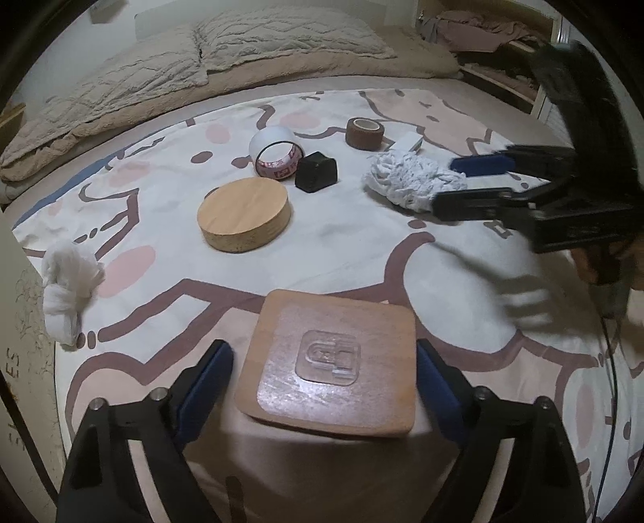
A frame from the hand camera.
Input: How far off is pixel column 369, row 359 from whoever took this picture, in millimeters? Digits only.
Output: 96
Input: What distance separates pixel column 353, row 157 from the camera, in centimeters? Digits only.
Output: 22.8
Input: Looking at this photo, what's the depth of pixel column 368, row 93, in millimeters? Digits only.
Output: 313
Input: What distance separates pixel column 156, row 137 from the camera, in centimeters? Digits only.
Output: 23.2
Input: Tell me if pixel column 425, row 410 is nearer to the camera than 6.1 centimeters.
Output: No
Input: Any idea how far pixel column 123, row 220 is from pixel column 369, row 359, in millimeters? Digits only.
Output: 233
